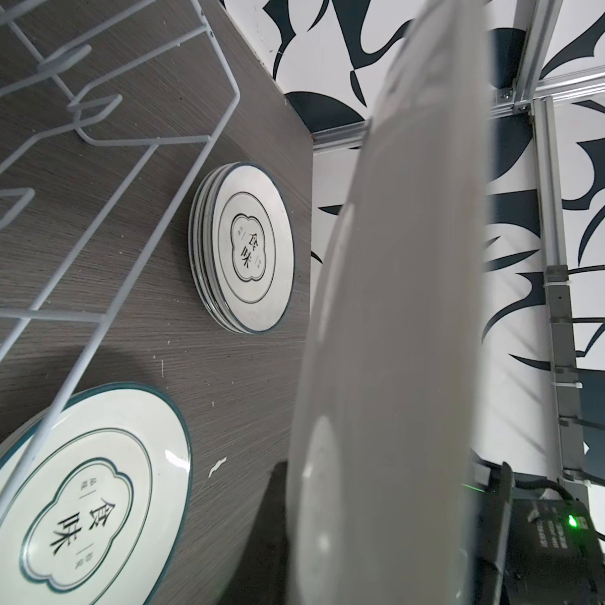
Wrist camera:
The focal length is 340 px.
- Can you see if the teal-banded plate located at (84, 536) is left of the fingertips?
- yes
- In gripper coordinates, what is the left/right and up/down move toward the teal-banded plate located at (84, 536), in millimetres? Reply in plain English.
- The alignment correction needed for the teal-banded plate located at (84, 536) in the gripper's frame is 157mm left and 163mm down.
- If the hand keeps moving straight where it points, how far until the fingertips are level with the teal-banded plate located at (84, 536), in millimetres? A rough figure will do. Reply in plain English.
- Along where the gripper points, the separation between its tips and the teal-banded plate located at (84, 536) is 76mm.
